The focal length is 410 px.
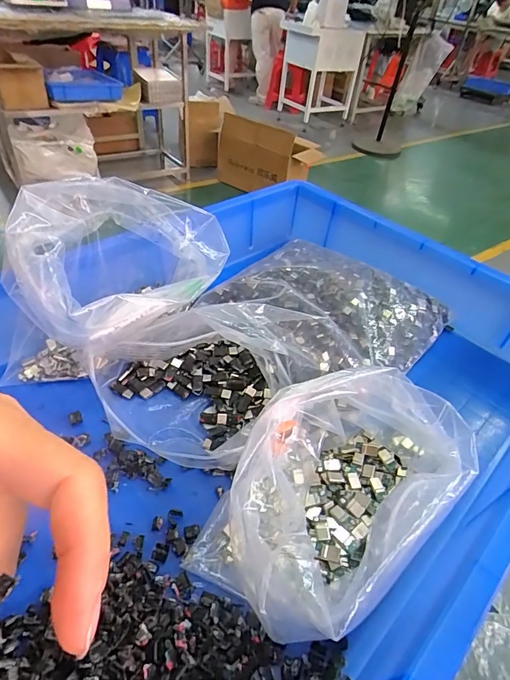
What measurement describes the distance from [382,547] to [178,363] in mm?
209

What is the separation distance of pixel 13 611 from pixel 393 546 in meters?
0.197

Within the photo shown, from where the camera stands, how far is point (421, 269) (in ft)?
1.414

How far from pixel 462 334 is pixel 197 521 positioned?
32.3 centimetres

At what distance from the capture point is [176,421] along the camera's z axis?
0.315 meters

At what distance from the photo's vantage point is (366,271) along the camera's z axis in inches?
16.99

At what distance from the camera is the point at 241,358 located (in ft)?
1.198

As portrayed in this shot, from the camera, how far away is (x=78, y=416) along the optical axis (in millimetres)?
308

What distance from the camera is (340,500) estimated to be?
265mm

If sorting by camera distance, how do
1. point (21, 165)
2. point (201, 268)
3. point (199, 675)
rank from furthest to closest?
point (21, 165), point (201, 268), point (199, 675)

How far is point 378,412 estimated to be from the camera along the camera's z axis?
0.973ft

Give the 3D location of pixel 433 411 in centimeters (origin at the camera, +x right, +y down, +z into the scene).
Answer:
(11.3, 4.5, 26.1)

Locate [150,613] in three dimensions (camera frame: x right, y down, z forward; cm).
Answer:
(-5.5, 14.5, 21.8)

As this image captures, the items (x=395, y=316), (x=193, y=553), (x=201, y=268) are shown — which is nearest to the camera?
(x=193, y=553)

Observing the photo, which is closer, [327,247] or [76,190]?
[76,190]

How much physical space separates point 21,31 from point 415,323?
94.42 inches

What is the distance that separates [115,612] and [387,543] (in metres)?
0.144

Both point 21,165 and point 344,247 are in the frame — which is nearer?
point 344,247

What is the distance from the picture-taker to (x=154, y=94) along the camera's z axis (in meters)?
2.507

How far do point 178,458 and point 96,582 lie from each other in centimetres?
16.8

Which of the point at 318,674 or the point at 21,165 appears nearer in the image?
the point at 318,674

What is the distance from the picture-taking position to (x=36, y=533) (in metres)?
0.246

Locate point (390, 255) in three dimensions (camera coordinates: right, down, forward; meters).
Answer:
(0.147, -0.092, 0.448)
